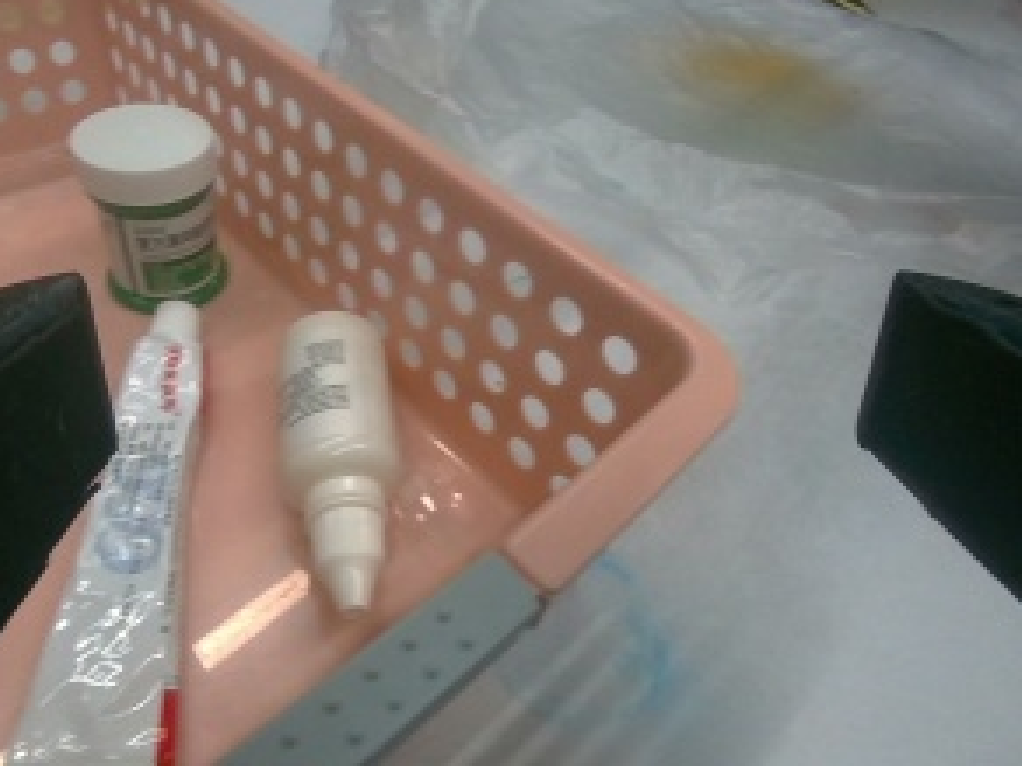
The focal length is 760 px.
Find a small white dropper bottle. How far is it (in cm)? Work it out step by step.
Pixel: (337, 442)
Endpoints: (281, 463), (400, 463)
Size in pixels = 400 - 281 = 119 px
Actual size ≈ 2.9 cm
Distance = focal length · actual size / size in pixels = 760 · 2.9 / 119 = 18.5 cm
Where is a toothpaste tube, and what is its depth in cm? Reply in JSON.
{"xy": [127, 540], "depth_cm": 17.5}
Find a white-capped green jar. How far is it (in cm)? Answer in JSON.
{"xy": [145, 204], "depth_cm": 21.7}
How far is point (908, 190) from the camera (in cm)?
35.7
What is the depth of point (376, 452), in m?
0.182
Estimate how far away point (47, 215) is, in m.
0.277
